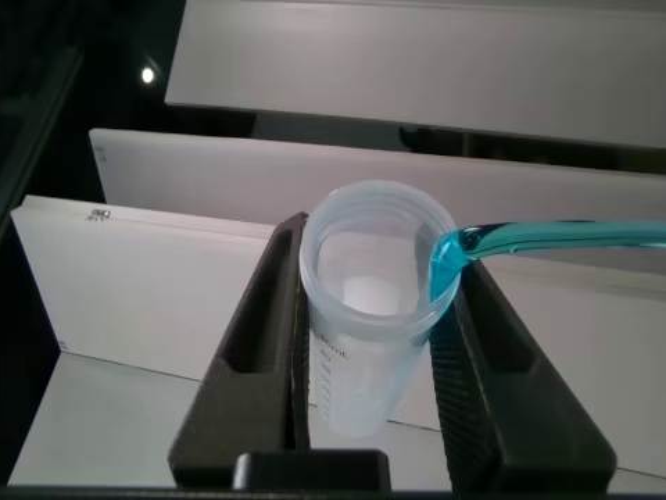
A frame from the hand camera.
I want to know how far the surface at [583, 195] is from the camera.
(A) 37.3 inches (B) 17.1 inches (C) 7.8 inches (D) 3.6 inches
(A) 37.3 inches

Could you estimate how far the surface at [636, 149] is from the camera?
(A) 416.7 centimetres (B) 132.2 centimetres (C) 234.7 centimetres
(B) 132.2 centimetres

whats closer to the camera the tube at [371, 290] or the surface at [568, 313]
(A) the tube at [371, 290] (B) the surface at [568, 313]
(A) the tube at [371, 290]

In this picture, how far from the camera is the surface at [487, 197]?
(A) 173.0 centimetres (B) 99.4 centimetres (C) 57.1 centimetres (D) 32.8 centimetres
(B) 99.4 centimetres

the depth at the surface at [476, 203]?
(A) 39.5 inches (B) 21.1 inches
(A) 39.5 inches

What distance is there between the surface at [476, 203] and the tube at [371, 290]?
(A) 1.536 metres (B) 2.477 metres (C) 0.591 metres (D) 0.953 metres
(D) 0.953 metres

